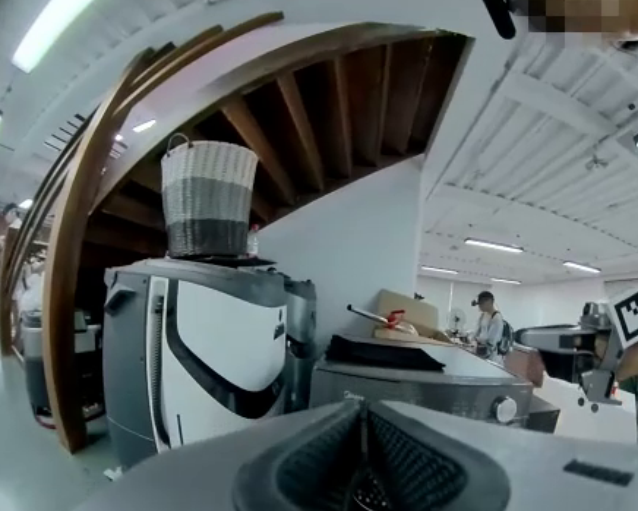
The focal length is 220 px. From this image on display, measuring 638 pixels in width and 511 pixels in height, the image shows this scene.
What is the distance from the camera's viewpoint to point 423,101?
1452mm

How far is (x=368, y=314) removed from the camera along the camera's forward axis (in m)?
1.27

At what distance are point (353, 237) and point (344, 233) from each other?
0.09 m

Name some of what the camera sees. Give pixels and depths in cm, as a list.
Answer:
- woven basket (208, 196): 81.1 cm

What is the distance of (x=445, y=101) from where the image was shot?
51.74 inches

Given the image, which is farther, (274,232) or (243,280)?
(274,232)

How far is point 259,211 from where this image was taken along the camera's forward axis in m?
1.89

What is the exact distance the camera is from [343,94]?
1154mm

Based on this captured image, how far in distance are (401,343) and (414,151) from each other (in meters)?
1.89

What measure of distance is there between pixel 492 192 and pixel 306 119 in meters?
2.55

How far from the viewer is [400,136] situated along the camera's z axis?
1733 millimetres

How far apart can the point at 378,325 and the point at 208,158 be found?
118.1 cm

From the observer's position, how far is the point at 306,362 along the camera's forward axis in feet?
4.61

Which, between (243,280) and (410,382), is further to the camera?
(243,280)

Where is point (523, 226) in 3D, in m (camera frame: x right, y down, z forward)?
(3.361, -0.649, 2.792)

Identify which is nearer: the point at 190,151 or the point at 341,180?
the point at 190,151

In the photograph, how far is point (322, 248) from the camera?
2027mm

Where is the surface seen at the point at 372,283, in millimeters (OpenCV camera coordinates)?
(479, 246, 1940)
